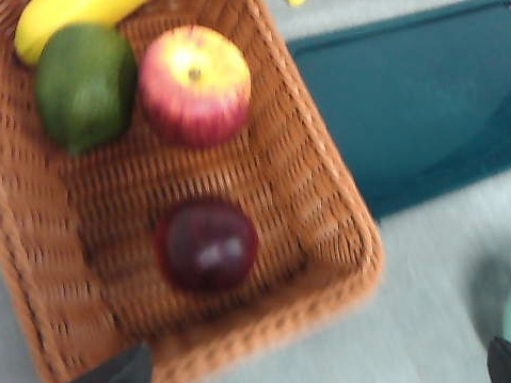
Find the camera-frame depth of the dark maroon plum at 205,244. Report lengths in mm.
Approx. 268 mm
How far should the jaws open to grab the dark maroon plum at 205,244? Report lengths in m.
Approx. 0.055 m
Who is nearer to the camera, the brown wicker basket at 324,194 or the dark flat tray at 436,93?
The brown wicker basket
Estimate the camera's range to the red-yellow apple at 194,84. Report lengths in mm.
Approx. 287 mm
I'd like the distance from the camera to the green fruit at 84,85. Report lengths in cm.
Approx. 28.6 cm
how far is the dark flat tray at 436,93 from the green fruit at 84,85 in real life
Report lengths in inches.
Approx. 10.9 in
